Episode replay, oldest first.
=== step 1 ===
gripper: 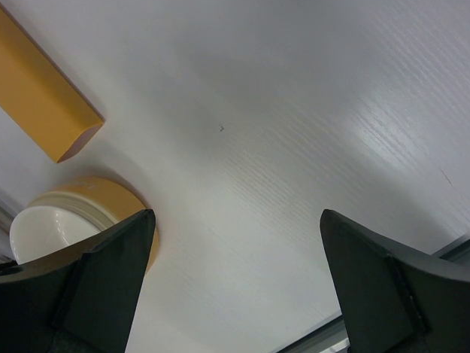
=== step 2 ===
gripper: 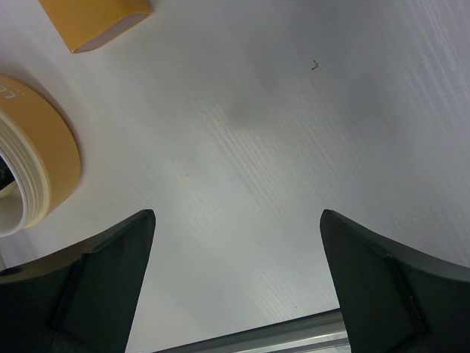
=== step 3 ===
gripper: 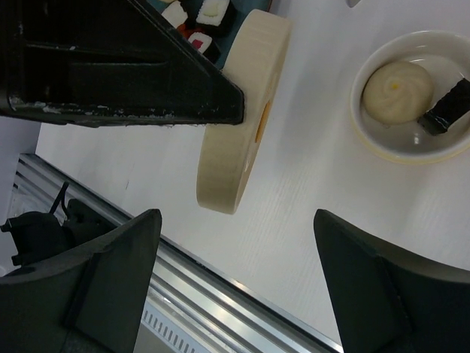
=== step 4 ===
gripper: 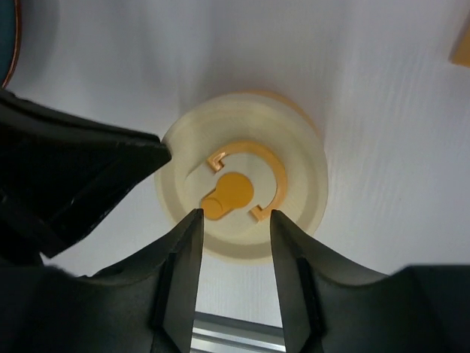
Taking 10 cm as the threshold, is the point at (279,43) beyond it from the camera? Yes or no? Yes.
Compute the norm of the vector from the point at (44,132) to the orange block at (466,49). Approx. 23.5 cm.
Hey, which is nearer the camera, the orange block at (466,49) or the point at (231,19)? The orange block at (466,49).
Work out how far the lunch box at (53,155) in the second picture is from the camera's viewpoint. Approx. 20.8 cm.
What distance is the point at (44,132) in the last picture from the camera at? Approx. 12.8 cm.
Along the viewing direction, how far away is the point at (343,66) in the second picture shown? Approx. 16.3 cm.
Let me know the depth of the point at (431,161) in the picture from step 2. Approx. 17.6 cm.
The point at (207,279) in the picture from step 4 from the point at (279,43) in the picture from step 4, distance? Approx. 23.9 cm.
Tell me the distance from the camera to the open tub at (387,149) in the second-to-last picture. Approx. 25.6 cm.
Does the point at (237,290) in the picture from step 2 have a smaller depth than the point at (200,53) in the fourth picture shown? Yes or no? No.
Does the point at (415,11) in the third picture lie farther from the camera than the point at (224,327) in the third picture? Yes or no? No.
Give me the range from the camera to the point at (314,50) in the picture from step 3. Approx. 34.2 cm.
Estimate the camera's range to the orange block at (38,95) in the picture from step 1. Approx. 22.0 cm.
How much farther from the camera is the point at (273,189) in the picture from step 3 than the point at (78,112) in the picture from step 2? 14.6 cm.
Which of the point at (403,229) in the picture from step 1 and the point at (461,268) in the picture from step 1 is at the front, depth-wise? The point at (461,268) in the picture from step 1.
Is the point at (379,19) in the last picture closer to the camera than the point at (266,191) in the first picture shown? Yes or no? Yes.
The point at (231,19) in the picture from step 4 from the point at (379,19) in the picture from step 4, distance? Approx. 10.0 cm.
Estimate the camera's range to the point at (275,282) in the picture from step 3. Approx. 36.5 cm.
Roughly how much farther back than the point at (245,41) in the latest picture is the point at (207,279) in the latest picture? Approx. 10.1 cm.
